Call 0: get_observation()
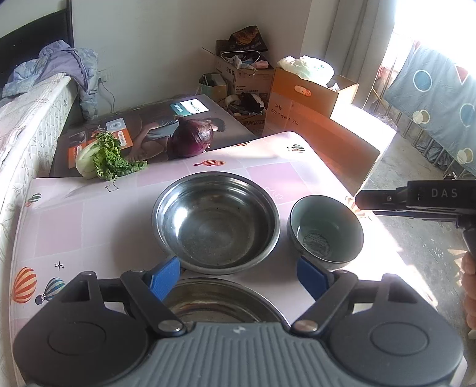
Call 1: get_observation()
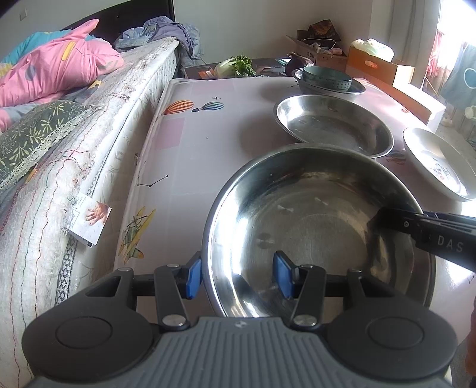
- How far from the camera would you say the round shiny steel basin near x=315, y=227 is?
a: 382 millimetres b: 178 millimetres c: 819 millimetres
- b: 178 millimetres
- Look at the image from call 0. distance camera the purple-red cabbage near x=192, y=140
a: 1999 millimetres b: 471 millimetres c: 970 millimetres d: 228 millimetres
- b: 471 millimetres
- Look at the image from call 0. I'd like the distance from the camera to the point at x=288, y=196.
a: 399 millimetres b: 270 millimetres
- a: 399 millimetres
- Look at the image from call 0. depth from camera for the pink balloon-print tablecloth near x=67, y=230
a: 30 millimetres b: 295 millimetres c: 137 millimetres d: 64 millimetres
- b: 295 millimetres
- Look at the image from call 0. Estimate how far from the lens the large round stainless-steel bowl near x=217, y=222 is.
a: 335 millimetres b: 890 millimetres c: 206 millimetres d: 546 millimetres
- a: 335 millimetres
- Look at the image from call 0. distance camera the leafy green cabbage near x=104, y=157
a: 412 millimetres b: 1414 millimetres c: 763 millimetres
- a: 412 millimetres
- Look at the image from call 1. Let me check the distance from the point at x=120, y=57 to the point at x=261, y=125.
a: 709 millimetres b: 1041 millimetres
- a: 709 millimetres
